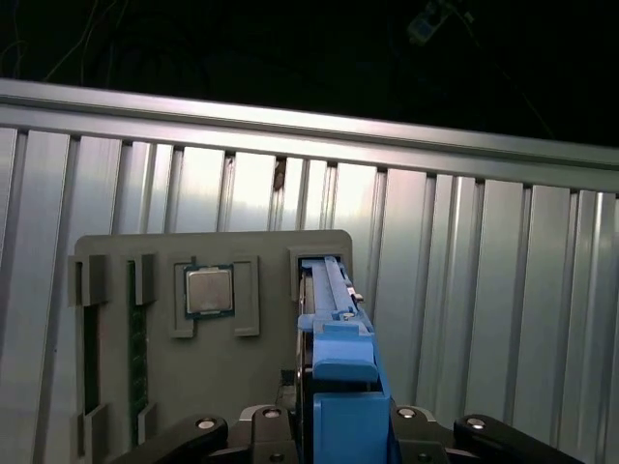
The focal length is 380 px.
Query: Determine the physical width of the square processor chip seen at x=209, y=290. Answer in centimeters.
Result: Roughly 3 cm.
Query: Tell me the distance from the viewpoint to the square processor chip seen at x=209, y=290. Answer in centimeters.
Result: I'd estimate 28 cm.
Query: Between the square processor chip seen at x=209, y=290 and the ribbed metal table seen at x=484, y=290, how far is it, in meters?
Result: About 0.21 m, straight-line.
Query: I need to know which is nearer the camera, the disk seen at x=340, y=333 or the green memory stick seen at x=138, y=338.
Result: Looks like the disk.
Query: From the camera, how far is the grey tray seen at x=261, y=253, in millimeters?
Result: Approximately 286 mm.
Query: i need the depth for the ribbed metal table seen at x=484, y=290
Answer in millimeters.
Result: Looks like 305 mm.
